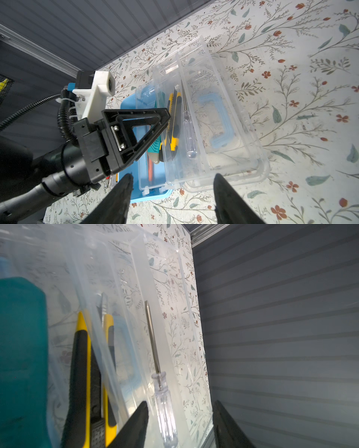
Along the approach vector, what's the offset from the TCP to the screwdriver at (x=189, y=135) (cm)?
10.5 cm.
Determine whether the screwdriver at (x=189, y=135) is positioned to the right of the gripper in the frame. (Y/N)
Y.
